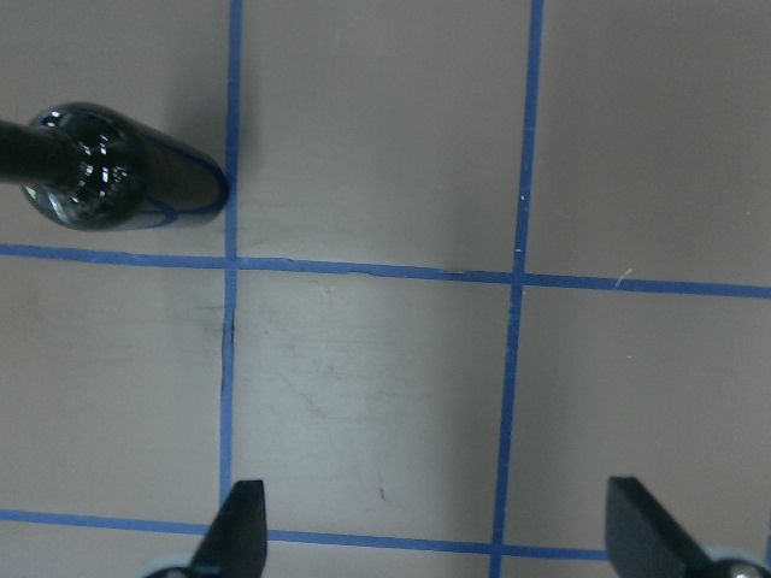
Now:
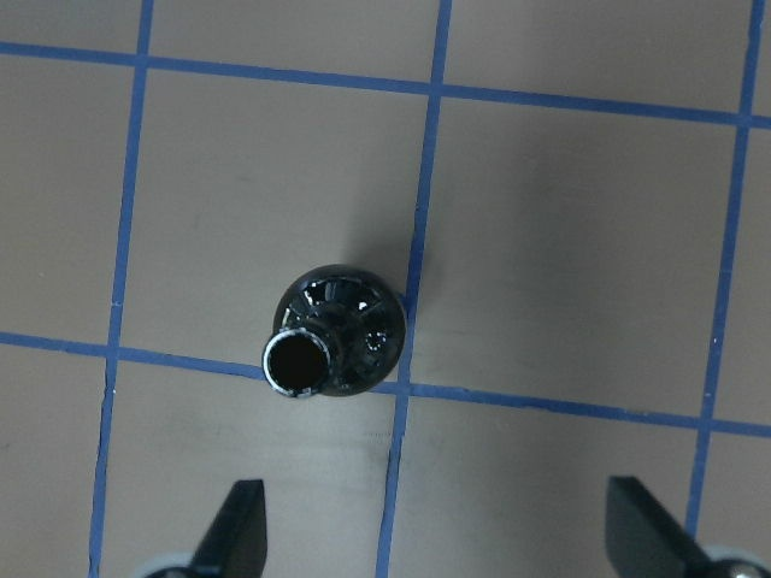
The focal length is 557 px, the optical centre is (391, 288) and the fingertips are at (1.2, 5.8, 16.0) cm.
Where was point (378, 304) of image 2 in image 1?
[121, 143]
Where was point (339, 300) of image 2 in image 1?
[69, 128]
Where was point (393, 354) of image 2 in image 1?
[137, 188]
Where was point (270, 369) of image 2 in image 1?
out of view
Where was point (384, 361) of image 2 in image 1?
[127, 192]
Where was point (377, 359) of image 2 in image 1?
[120, 190]
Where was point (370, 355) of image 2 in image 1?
[113, 186]
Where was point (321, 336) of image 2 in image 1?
out of view
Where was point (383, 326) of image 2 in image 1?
[123, 163]
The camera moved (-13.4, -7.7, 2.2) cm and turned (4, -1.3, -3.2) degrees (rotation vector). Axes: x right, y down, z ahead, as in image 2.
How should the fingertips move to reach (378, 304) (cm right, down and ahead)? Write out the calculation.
Same point in image 1: (121, 143)
Lens distortion: small
Without the rotation = (121, 143) rotated by (-4, 1.3, 3.2) degrees = (148, 171)
Shift in x = 148 − 378 = -230 px
Pixels from centre = 148 − 391 = -243 px
Depth = (focal length × move right − pixels from centre × move ahead) ÷ shift = (557 × (-13.4) − (-243) × 2.2) ÷ (-230) = (-7463.8 − (-534.6)) ÷ (-230) = -6929.2 ÷ (-230) = 30.1 cm
Right of the camera = (x − centre x) × depth ÷ focal length = (378 − 391) × 30.1 ÷ 557 = -0.7 cm
Down from the camera = (y − centre y) × depth ÷ focal length = (304 − 288) × 30.1 ÷ 557 = 0.9 cm
From the fingertips = (right, down, depth) − fingertips = (-0.7, 0.9, 30.1) − (1.2, 5.8, 16.0) = (-1.9, -4.9, 14.1) cm
If I closed now, would that point be between the fingertips? no
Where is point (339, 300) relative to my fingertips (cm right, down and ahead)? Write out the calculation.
Same point in image 1: (69, 128)
Lens distortion: small
Without the rotation = (69, 128) rotated by (-4, 1.3, 3.2) degrees = (99, 154)
Shift in x = 99 − 339 = -240 px
Pixels from centre = 99 − 391 = -292 px
Depth = (focal length × move right − pixels from centre × move ahead) ÷ shift = (557 × (-13.4) − (-292) × 2.2) ÷ (-240) = (-7463.8 − (-642.4)) ÷ (-240) = -6821.4 ÷ (-240) = 28.4 cm
Right of the camera = (x − centre x) × depth ÷ focal length = (339 − 391) × 28.4 ÷ 557 = -2.7 cm
Down from the camera = (y − centre y) × depth ÷ focal length = (300 − 288) × 28.4 ÷ 557 = 0.6 cm
From the fingertips = (right, down, depth) − fingertips = (-2.7, 0.6, 28.4) − (1.2, 5.8, 16.0) = (-3.9, -5.2, 12.4) cm
If I closed now, would that point be between the fingertips? no
